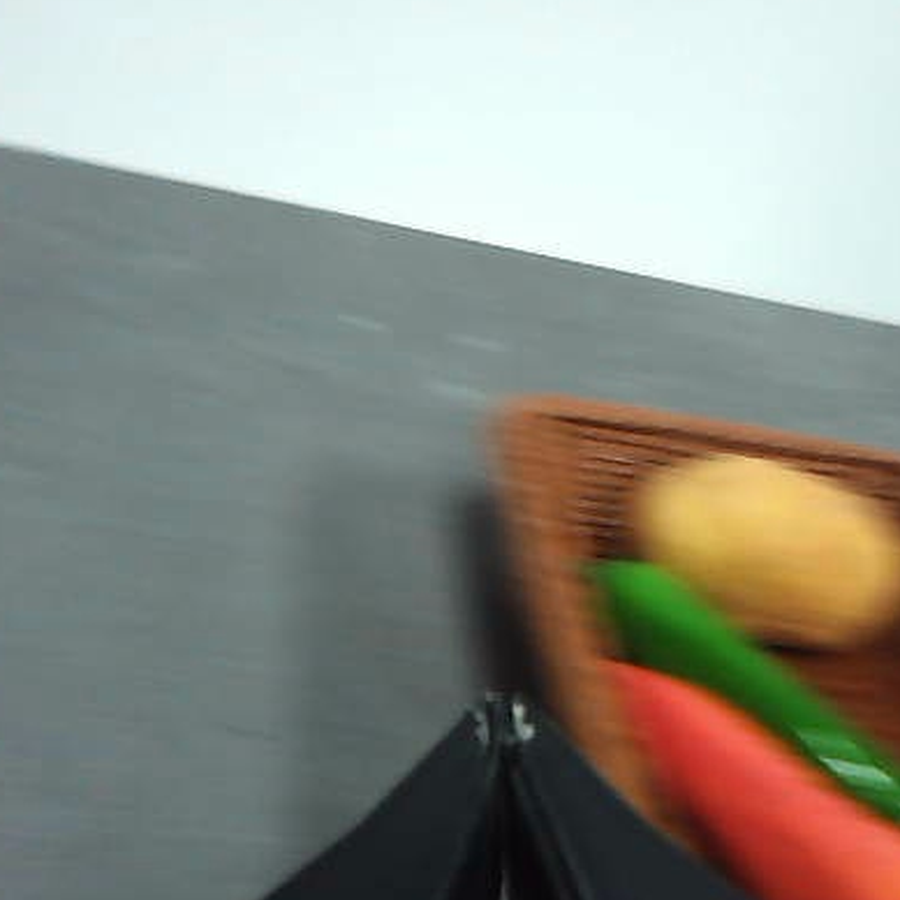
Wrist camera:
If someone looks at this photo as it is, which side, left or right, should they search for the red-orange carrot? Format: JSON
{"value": "right"}
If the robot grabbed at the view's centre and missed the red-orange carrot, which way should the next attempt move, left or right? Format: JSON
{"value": "right"}
